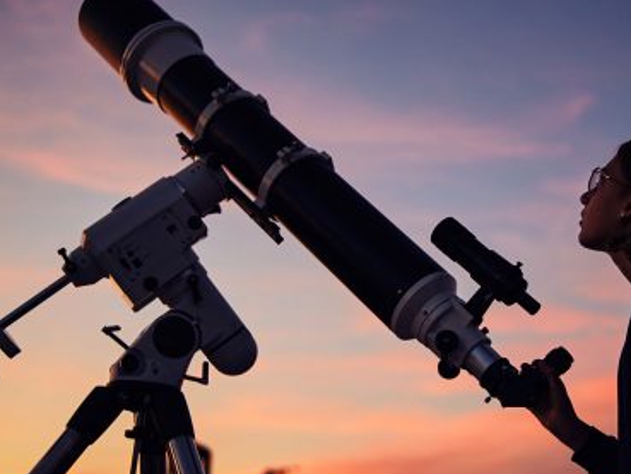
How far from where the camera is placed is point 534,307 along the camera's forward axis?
3818mm

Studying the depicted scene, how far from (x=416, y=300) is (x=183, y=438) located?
1004mm

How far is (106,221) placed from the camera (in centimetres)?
413

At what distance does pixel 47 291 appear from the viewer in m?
4.00

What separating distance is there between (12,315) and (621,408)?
240cm

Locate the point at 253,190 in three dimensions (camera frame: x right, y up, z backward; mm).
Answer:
(-251, 190, -4478)

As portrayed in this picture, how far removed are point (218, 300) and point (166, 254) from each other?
0.90ft

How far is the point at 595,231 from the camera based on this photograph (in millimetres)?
2717

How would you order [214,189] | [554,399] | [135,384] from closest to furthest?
[554,399] → [135,384] → [214,189]

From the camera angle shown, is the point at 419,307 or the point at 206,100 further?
the point at 206,100

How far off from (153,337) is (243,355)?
0.39 meters

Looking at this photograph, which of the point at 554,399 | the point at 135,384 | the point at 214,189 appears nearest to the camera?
the point at 554,399

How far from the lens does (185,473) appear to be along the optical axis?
338cm

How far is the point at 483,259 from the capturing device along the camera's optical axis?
12.6ft

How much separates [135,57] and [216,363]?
161 cm

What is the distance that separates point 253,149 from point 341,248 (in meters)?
0.60

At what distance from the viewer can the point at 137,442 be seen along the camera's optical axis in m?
3.69

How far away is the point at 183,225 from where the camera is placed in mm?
4176

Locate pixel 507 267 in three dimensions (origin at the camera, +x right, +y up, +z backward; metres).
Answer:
(0.69, -0.11, -3.84)

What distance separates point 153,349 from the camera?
3739 millimetres

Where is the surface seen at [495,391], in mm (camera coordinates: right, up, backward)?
(590, -507, -3474)

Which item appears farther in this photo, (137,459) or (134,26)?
(134,26)

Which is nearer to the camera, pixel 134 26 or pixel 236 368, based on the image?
pixel 236 368
